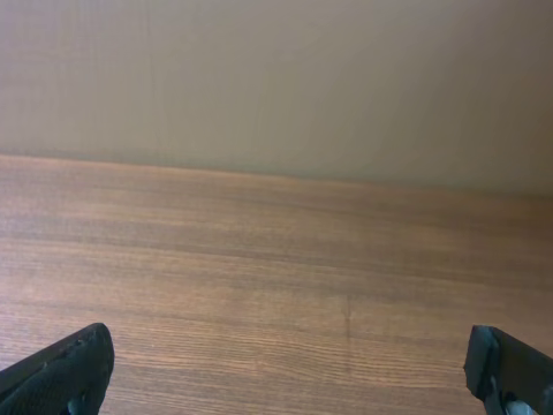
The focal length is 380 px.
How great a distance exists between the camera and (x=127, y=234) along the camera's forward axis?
45.0 centimetres

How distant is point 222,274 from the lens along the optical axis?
1.287 ft

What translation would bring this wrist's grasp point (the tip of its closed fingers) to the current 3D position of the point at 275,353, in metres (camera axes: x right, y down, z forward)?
(-0.005, 0.085, 0.212)

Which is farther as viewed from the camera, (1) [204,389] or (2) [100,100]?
(2) [100,100]

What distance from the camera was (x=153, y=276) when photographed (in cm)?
38.6

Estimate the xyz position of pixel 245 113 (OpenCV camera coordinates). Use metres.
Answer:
(-0.047, -0.149, 0.597)

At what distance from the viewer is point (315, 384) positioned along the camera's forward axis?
28.2cm

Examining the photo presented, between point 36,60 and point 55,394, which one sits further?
point 36,60

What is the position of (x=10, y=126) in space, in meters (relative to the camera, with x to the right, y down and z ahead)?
(-0.437, -0.134, 0.634)

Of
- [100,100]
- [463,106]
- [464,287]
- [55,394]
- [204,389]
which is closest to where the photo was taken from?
[55,394]

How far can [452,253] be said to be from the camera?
0.447m

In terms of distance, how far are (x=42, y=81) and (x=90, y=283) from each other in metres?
0.394

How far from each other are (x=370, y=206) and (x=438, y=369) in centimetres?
28.2

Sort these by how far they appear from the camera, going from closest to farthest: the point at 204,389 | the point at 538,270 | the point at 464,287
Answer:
1. the point at 204,389
2. the point at 464,287
3. the point at 538,270

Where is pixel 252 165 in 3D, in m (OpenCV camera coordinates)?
(-0.039, -0.071, 0.639)

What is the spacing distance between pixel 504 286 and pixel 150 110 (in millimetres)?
552

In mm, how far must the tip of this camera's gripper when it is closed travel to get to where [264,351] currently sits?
230

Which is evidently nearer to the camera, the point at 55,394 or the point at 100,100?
the point at 55,394

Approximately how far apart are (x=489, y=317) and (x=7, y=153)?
0.763 m

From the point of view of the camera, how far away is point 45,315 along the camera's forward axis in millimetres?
333

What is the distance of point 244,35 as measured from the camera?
541mm

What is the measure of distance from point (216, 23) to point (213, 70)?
66 mm

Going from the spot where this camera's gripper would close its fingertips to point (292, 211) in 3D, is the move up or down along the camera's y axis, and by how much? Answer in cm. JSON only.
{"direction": "up", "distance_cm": 2.9}

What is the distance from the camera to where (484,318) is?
35.1cm

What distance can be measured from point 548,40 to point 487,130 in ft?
0.477

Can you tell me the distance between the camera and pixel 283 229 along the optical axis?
1.567ft

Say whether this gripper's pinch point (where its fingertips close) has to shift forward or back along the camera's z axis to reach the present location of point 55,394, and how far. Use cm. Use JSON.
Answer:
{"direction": "back", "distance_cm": 2.0}
